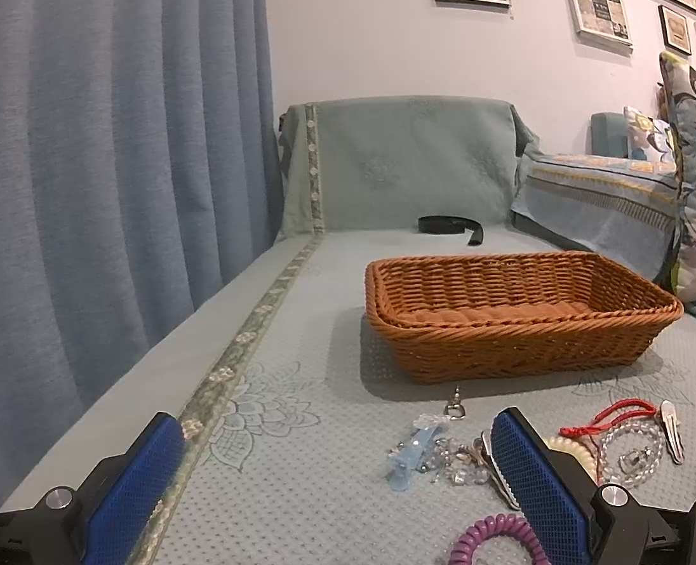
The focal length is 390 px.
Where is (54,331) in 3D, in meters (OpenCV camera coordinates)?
(-0.334, 0.050, 0.353)

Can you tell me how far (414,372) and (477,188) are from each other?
1015mm

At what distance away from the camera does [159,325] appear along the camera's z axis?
0.628 m

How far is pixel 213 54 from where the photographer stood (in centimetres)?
75.3

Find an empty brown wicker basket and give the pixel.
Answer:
(519, 314)

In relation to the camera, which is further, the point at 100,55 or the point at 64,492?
the point at 100,55

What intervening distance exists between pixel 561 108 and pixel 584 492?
1.605m

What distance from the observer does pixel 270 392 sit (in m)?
0.312

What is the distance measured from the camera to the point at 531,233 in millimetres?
1049

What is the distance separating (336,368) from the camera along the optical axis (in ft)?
1.115

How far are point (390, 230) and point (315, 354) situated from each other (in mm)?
848

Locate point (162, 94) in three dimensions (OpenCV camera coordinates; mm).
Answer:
(-320, -335, 575)

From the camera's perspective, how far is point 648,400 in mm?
233

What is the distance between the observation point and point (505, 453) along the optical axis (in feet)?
0.314

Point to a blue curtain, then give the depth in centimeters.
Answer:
(20, 172), 29.5 centimeters

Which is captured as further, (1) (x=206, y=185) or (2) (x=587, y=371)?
(1) (x=206, y=185)

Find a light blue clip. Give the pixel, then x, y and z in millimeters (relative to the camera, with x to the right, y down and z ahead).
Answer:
(412, 451), at (38, 99, 212)

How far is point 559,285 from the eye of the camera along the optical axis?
41.6 centimetres

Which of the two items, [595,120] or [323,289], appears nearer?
[323,289]

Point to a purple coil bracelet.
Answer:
(500, 562)

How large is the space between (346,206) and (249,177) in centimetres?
30.9
